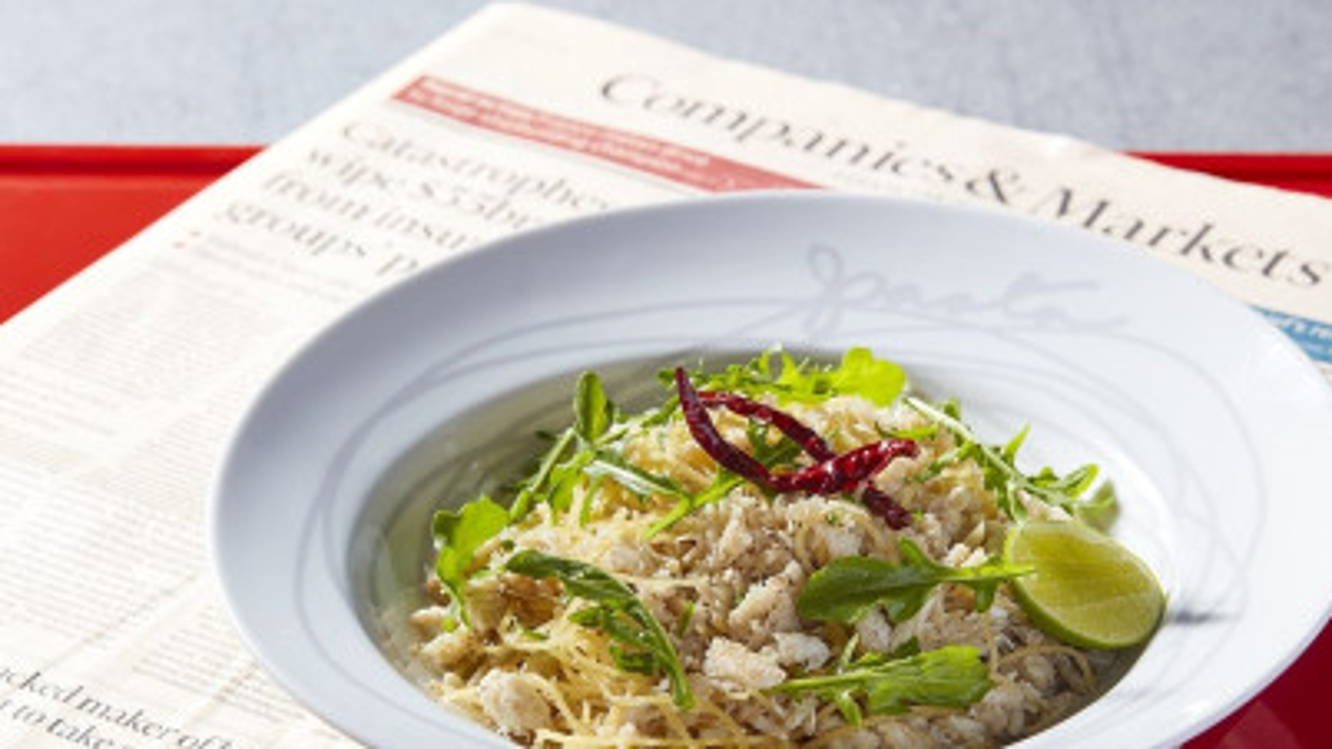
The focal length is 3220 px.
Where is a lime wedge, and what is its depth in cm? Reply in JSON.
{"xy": [1085, 584], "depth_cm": 76.9}
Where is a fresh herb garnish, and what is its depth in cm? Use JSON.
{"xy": [896, 584], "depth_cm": 74.3}
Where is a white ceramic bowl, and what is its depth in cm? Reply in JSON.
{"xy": [800, 283], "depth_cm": 89.2}
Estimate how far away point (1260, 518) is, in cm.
77.9
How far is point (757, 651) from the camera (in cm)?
74.6
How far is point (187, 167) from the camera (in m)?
1.042
